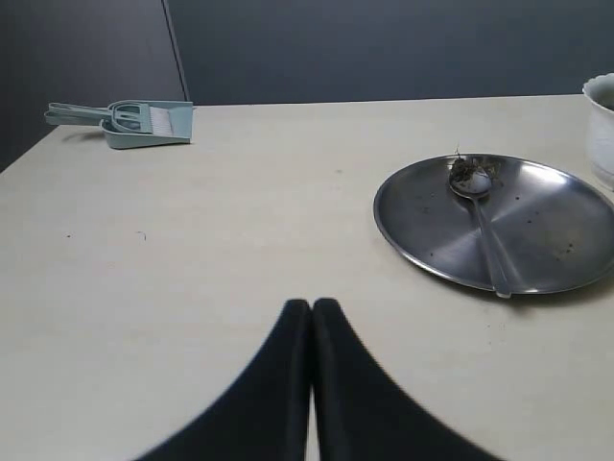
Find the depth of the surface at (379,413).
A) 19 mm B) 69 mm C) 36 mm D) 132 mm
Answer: B)
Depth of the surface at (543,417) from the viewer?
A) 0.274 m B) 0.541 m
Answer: A)
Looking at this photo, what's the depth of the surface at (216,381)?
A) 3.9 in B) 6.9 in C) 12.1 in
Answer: C)
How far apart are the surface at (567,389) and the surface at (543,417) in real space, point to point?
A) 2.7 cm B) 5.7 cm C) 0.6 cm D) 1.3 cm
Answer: A)
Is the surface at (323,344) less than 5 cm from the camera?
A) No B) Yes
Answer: A)
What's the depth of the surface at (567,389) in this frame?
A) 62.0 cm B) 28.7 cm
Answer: B)
